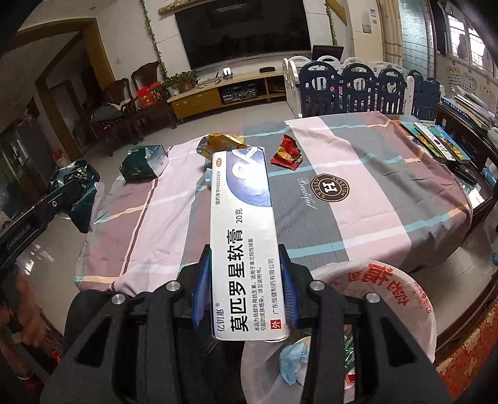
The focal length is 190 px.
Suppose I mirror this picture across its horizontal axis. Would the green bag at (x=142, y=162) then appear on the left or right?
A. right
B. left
B
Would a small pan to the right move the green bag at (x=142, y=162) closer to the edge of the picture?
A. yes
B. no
A
